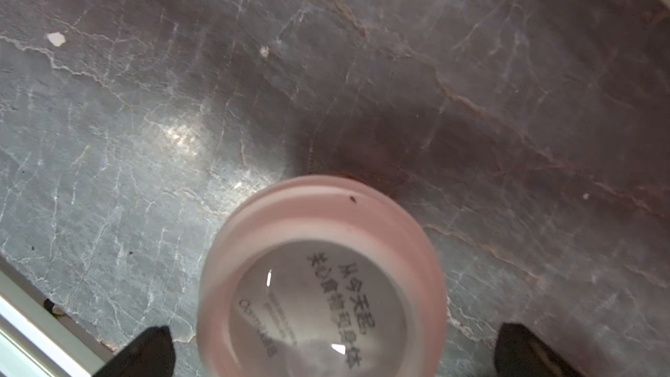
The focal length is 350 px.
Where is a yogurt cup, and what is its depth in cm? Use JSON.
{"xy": [322, 314], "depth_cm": 10.3}
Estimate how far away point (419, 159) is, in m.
0.159
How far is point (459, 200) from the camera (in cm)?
16.0
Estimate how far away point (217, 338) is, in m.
0.095
